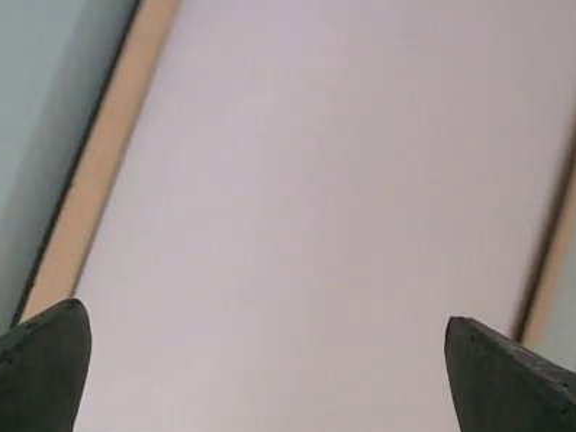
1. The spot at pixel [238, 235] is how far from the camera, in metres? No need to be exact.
The depth is 0.33 metres.
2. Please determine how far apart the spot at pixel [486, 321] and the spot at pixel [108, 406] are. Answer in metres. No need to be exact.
I'd say 0.27 metres.
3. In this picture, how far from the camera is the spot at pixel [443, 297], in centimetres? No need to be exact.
Estimated at 41 centimetres.
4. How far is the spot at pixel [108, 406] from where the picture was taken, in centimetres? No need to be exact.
It's roughly 30 centimetres from the lens.
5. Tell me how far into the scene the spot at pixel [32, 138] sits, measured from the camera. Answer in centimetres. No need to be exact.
Around 28 centimetres.
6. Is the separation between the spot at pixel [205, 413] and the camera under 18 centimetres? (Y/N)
N
